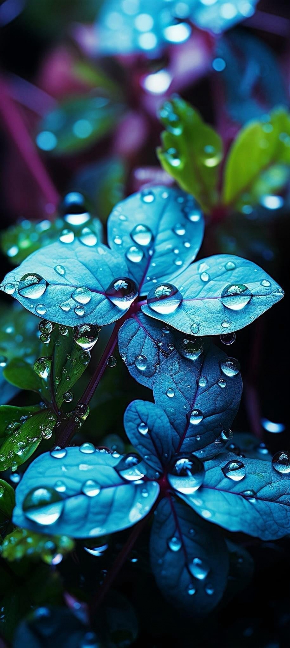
How far does the shiny water bead @ (43,505) lie from the point of view of this shot?
Answer:
3.5 inches
How far off is the blue leaf @ (80,494) from whoever took this picture?
Answer:
3.6 inches
Give me the depth of the point at (88,276).
Answer:
4.4 inches
